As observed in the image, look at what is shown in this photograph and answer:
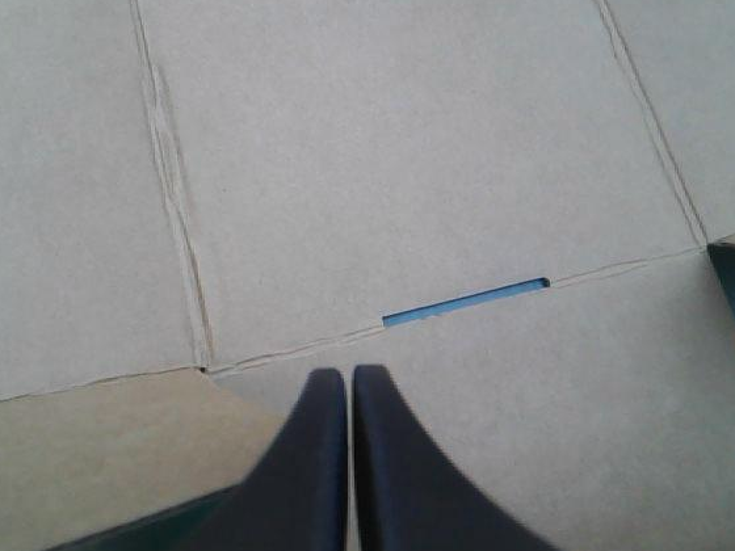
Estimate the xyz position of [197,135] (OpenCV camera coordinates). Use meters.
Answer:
(-0.060, -0.050, 0.226)

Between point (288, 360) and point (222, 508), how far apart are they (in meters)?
0.137

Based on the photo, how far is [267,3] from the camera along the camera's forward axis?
0.241 metres

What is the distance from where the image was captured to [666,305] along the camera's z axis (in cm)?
23.2

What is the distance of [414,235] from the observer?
0.745ft

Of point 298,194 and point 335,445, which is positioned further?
point 298,194

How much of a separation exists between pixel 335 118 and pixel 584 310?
0.363ft

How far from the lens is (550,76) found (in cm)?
24.8

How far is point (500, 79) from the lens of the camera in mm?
245

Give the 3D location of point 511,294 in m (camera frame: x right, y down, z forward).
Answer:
(0.049, 0.006, 0.227)

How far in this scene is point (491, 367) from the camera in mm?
219

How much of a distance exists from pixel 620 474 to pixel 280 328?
0.389 feet

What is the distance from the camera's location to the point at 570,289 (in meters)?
0.229

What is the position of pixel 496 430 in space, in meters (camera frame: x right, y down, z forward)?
(0.042, 0.050, 0.215)

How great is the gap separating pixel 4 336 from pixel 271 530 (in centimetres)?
17.0

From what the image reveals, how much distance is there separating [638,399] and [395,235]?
0.318ft

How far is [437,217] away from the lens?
230 mm

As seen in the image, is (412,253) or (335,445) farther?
(412,253)

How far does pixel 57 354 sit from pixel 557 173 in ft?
0.596

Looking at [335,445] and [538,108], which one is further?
[538,108]

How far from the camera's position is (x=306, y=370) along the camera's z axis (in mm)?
212
